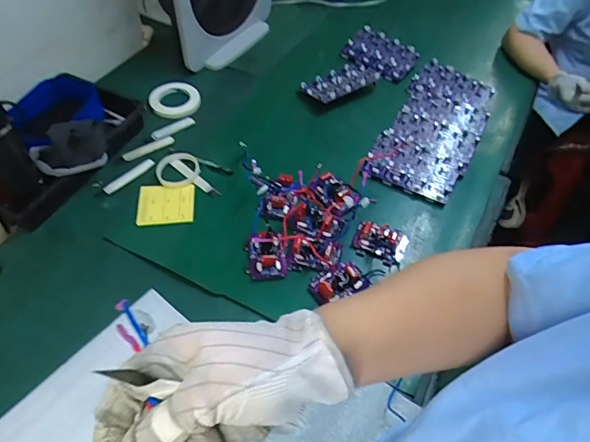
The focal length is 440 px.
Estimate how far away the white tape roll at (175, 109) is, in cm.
108.6
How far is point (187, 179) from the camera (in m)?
0.93
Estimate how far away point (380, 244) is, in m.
0.82
